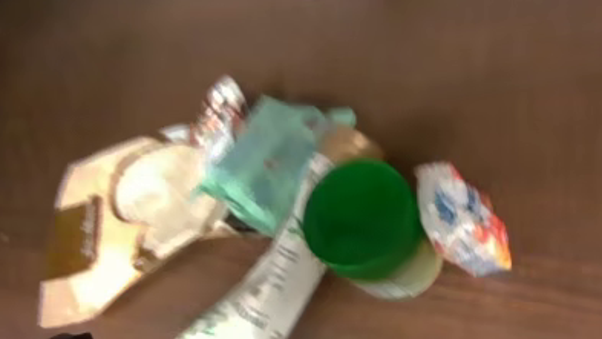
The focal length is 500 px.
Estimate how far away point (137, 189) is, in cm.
45.7
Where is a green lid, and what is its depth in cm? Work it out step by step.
Position in the image: (362, 226)
Edges: (322, 261), (405, 179)
Size in pixels = √((405 - 322)² + (261 - 179)²) = 117 px
True size ≈ 6.4 cm
Depth = focal length × true size / size in pixels = 500 × 6.4 / 117 = 27.4 cm
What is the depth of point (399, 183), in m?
0.274
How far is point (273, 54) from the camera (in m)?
0.485
